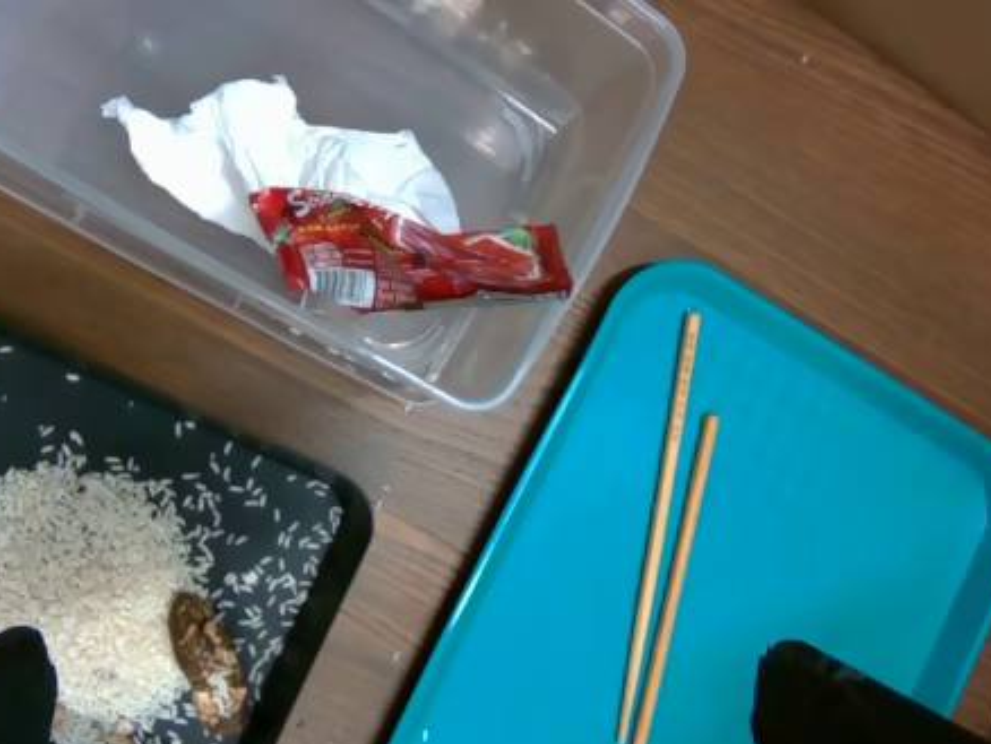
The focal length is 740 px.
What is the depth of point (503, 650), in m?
0.391
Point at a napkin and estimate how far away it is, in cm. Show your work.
Pixel: (247, 148)
Opposite edges: (148, 177), (418, 146)
Size in the image = √((418 - 148)² + (177 - 146)²) = 272 px
Physical size ≈ 12.6 cm
Depth = focal length · physical size / size in the image = 740 · 12.6 / 272 = 34.3 cm
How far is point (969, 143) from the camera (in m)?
0.451
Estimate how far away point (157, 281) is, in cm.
35.8
